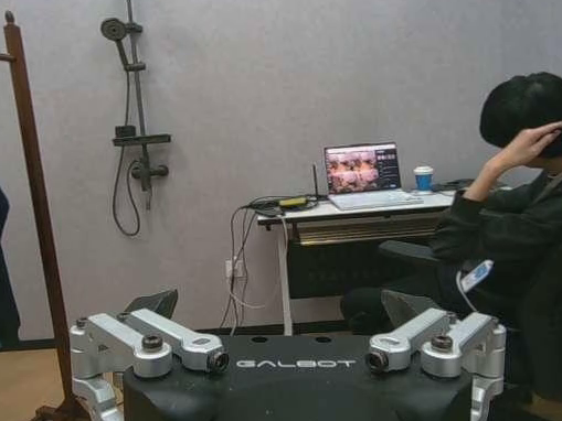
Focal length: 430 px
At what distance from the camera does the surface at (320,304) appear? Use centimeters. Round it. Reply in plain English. Its depth is about 233 centimeters.
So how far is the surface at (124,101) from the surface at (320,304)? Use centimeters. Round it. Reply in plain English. 147 centimeters or so.
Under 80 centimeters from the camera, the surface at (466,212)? No.
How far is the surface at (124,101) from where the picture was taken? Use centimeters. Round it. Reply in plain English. Roughly 215 centimeters from the viewpoint.
